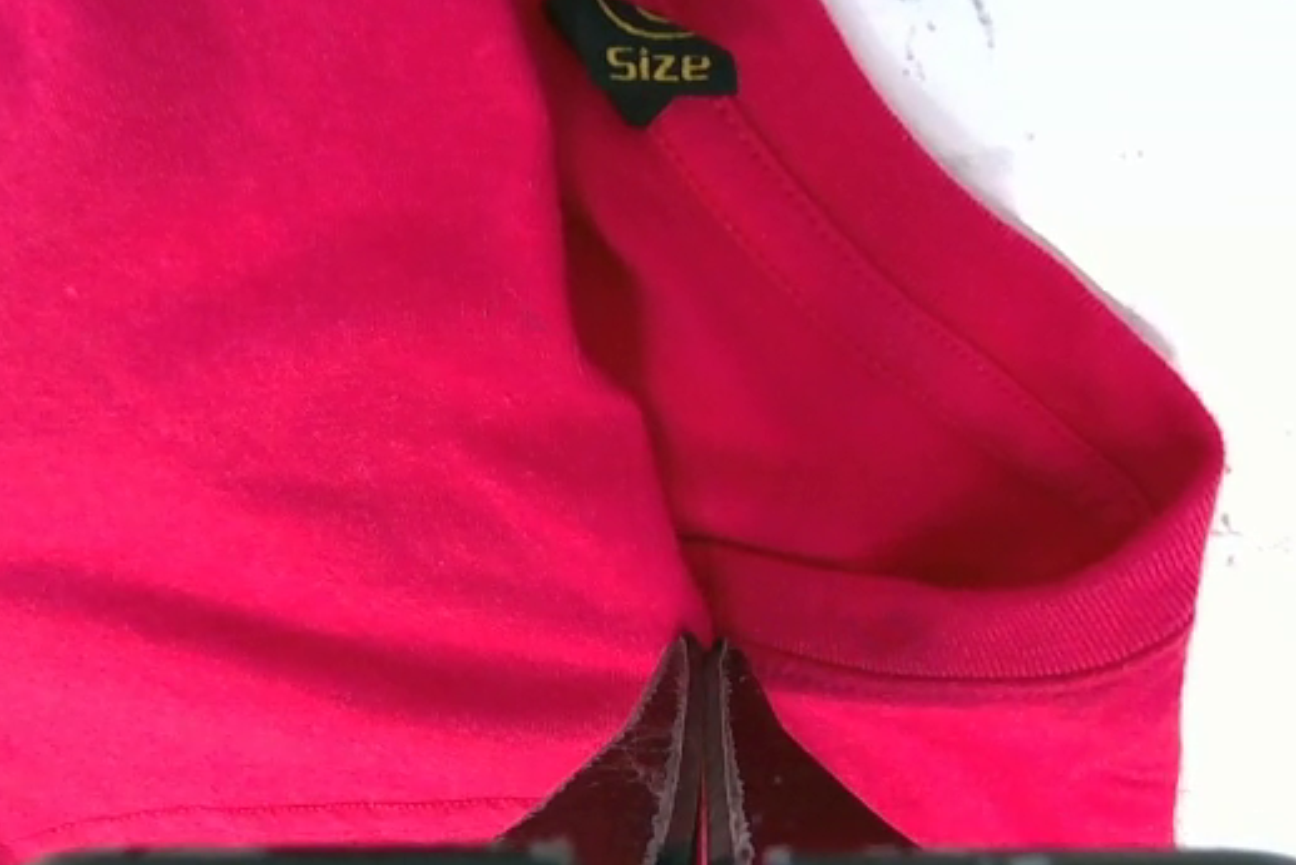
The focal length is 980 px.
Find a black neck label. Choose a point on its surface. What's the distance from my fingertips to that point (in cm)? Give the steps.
Where the fingertips would meet: at (704, 670), depth ≈ 14.9 cm
Black neck label: at (640, 56), depth ≈ 10.9 cm
Forward = object depth - fingertip depth = 10.9 - 14.9 = -4.0 cm
Right of the fingertips ≈ -0.7 cm
Down from the fingertips ≈ -7.4 cm
Straight-line distance = sqrt(forward^2 + right^2 + down^2) = sqrt((-4.0)^2 + (-0.7)^2 + (-7.4)^2) = 8.4 cm
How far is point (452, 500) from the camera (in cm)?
14.2
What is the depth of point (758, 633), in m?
0.150
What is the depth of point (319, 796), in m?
0.183
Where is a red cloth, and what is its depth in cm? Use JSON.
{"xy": [374, 387], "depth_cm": 13.4}
